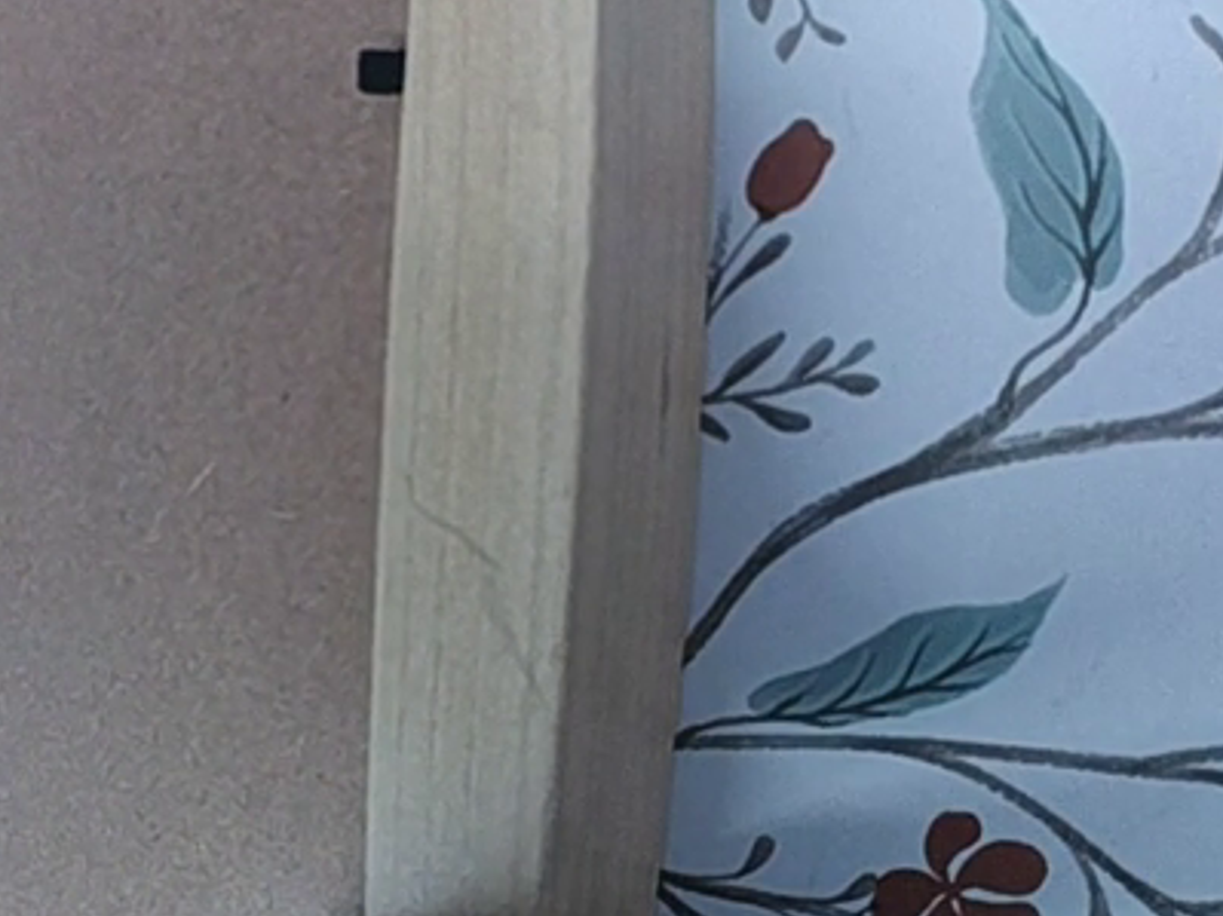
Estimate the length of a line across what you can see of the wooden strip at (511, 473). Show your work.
Real size ≈ 2.8 cm
Edge pixels: (385, 467), (694, 483)
Apparent size = √((694 − 385)² + (483 − 467)²) = 309 px
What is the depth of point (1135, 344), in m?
0.074
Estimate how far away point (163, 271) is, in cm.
12.3
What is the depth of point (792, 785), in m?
0.091
